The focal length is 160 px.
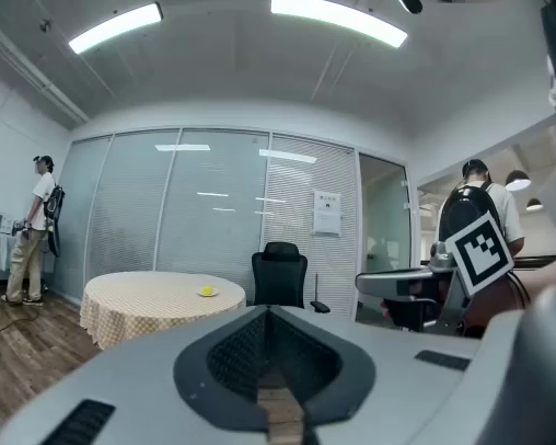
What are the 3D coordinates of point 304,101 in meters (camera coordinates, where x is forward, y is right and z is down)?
(2.250, 0.446, -1.875)

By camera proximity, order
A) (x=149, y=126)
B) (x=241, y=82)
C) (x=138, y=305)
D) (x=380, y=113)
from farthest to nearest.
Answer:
(x=380, y=113) > (x=241, y=82) > (x=149, y=126) > (x=138, y=305)

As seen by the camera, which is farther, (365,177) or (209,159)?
(365,177)

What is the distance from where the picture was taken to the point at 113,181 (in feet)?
5.13

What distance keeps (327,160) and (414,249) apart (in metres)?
1.90

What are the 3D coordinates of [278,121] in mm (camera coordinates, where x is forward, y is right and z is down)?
(2099, 28, -1405)

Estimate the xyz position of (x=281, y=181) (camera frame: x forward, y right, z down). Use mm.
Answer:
(1966, 50, -496)

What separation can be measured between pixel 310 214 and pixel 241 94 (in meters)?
2.03

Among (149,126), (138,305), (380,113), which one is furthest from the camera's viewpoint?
(380,113)

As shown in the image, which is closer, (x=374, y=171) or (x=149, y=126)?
(x=149, y=126)

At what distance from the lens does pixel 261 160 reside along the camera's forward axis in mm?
1964

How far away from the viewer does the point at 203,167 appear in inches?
71.54

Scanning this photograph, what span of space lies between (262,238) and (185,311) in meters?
1.22

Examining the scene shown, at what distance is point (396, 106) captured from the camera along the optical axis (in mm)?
2690

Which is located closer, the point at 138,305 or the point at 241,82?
the point at 138,305

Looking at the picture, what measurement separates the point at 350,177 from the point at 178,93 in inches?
113.25

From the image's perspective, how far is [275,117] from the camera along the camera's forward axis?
2.10 m

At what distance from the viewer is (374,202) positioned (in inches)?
89.42

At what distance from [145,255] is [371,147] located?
3.44 meters

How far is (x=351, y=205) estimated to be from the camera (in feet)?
6.87

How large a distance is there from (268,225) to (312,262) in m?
0.66

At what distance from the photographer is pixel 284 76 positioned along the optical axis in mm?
2289

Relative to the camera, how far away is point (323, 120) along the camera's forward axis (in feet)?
7.35
